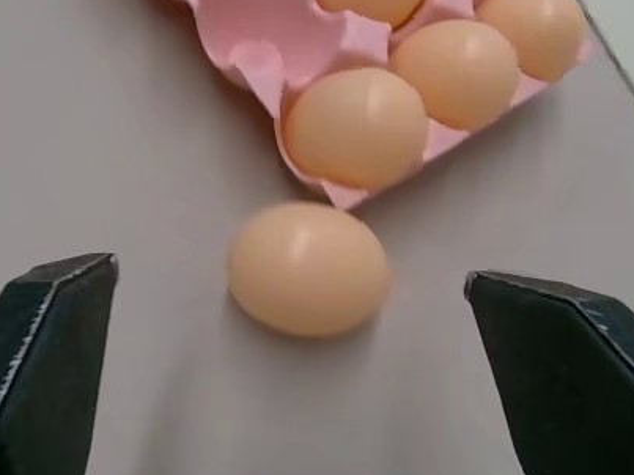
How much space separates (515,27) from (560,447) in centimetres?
18.6

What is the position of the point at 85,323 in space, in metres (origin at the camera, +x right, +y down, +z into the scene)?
(-0.031, 0.011, 0.080)

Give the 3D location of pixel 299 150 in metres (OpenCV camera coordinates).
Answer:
(-0.006, -0.027, 0.196)

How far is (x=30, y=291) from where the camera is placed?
0.232ft

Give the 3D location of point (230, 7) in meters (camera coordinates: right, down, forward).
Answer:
(-0.030, -0.079, 0.211)

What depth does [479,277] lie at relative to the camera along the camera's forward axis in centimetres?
10.4

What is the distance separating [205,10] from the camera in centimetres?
20.2

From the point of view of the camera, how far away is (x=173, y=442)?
15.5cm

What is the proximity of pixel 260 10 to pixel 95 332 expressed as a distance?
0.532 feet

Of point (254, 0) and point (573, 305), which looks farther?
point (254, 0)

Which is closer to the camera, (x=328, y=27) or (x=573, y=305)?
(x=573, y=305)

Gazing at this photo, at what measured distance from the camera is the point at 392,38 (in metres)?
0.224

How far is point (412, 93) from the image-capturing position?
0.195 meters

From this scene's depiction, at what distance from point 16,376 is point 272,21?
18.2 centimetres

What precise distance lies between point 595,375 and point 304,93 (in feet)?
0.479

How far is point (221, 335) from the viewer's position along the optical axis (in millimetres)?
174

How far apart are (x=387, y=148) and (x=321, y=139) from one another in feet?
0.066

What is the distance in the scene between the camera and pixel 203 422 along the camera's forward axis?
159 mm

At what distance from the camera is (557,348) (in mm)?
80
